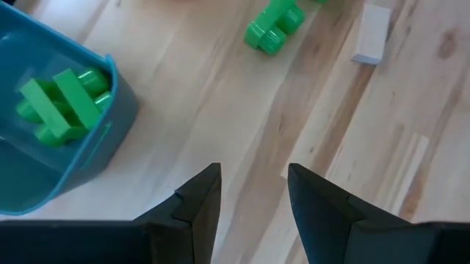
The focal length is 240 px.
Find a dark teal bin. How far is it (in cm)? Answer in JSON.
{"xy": [42, 171], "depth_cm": 24.9}
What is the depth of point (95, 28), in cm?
27.1
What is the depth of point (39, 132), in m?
0.225
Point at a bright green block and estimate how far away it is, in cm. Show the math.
Position in the image: (78, 99)
Edges: (70, 104), (87, 93)
Apparent span = sqrt((87 - 70)^2 + (104 - 93)^2) = 20 px
Actual span ≈ 2.0 cm
Depth = focal length * actual span / apparent span = 240 * 2.0 / 20 = 24.0 cm
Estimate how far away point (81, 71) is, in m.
0.263
